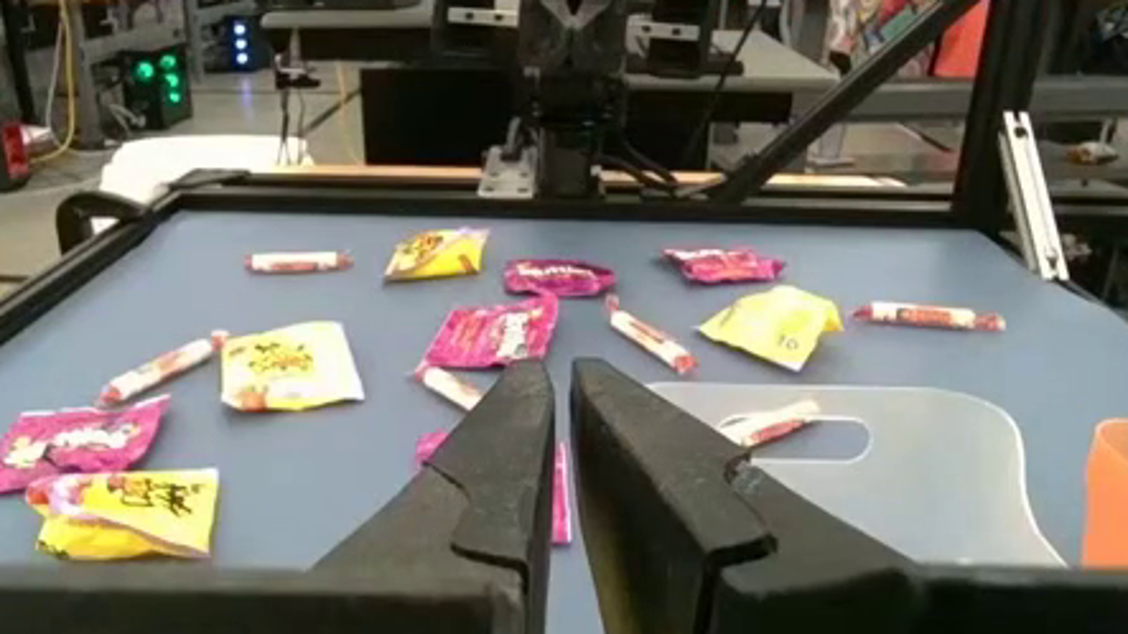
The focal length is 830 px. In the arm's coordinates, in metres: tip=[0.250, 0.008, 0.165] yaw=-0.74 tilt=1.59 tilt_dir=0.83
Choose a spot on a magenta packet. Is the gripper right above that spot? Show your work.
Magenta packet: at (72, 439)
Where the gripper would land: below the picture
Error right in the picture ≈ -0.214 m
Error up in the picture ≈ 0.258 m
Picture right, in the arm's axes = (cos(yaw), sin(yaw)) = (cos(-0.74), sin(-0.74)) = (0.738, -0.674)
Picture up, in the arm's axes = (-sin(yaw), cos(yaw)) = (0.674, 0.738)
Move = error right × picture right + error up × picture up = -0.214 × (0.738, -0.674) + 0.258 × (0.674, 0.738) = (0.016, 0.335) m
New position = tip + move = (0.250, 0.008) + (0.016, 0.335) = (0.266, 0.343) m
Distance to move = √(0.016² + 0.335²) = 0.335 m
Lined up (within 0.02 m)? 0.335 ≥ 0.02, so no
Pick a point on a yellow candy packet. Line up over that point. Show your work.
Yellow candy packet: at (772, 324)
Where the gripper would land: below the picture
Error right in the picture ≈ 0.165 m
Error up in the picture ≈ 0.369 m
Picture right, in the arm's axes = (cos(yaw), sin(yaw)) = (cos(-0.74), sin(-0.74)) = (0.738, -0.674)
Picture up, in the arm's axes = (-sin(yaw), cos(yaw)) = (0.674, 0.738)
Move = error right × picture right + error up × picture up = 0.165 × (0.738, -0.674) + 0.369 × (0.674, 0.738) = (0.370, 0.161) m
New position = tip + move = (0.250, 0.008) + (0.370, 0.161) = (0.620, 0.169) m
Distance to move = √(0.370² + 0.161²) = 0.404 m
Lined up before moving (within 0.02 m)? 0.404 ≥ 0.02, so no
